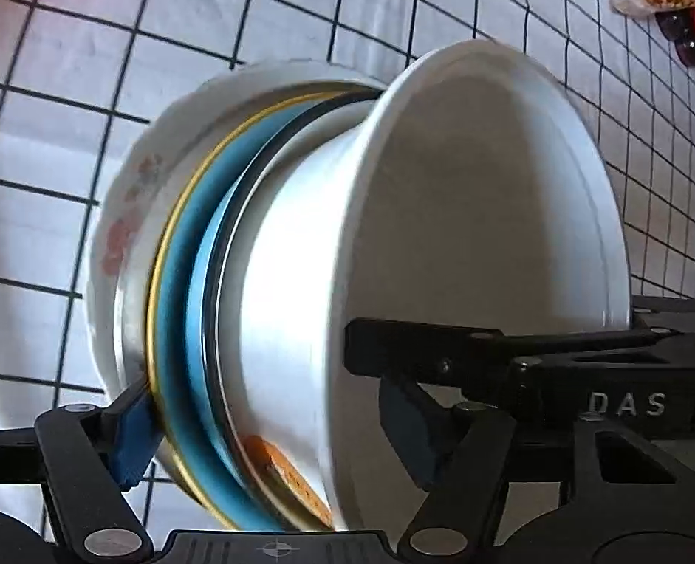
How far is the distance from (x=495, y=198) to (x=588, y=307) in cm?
5.1

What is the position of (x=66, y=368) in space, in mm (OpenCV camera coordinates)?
(-115, 38, 208)

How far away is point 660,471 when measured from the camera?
3.02 inches

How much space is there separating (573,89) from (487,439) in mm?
358

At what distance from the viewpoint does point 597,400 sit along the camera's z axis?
0.13 m

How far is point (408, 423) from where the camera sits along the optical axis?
12.9 cm

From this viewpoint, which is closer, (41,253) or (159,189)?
(159,189)

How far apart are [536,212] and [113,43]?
0.18 m

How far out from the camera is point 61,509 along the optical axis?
0.206ft

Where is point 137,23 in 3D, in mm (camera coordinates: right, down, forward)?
(-90, -114, 212)

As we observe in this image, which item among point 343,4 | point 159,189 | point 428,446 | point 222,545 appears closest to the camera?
point 222,545

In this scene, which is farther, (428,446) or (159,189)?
(159,189)

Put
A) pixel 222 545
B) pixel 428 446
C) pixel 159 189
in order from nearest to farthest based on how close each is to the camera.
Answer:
pixel 222 545 < pixel 428 446 < pixel 159 189

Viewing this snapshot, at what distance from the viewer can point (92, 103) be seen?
0.676 ft

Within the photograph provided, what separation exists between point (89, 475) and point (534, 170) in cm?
15.2

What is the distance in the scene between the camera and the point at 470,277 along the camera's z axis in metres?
0.19

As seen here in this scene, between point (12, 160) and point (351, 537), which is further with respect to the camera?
point (12, 160)

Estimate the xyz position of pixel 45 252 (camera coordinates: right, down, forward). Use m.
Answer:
(-0.122, -0.011, 0.201)

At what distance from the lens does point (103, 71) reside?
0.21m

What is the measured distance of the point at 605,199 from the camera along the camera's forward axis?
6.70 inches

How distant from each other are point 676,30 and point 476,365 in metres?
0.52

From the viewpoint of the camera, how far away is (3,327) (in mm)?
192

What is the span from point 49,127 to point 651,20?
54.5 centimetres
